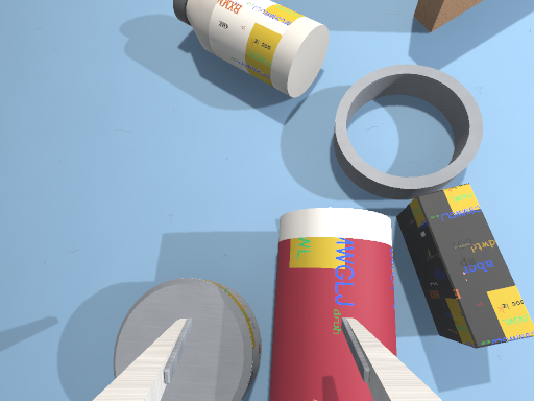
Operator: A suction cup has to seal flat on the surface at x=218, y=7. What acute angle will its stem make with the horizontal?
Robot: around 71 deg
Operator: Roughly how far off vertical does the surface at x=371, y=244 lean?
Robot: around 56 deg
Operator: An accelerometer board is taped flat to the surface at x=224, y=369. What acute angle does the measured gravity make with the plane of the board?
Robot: around 90 deg
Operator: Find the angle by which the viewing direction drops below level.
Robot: around 71 deg
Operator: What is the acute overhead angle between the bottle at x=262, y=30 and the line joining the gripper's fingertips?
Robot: around 37 deg
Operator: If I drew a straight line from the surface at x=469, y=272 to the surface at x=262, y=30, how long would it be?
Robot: around 19cm
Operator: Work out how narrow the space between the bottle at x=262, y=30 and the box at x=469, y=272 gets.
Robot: around 11cm
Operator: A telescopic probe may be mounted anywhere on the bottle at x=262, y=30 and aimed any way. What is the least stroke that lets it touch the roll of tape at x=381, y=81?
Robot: around 4cm
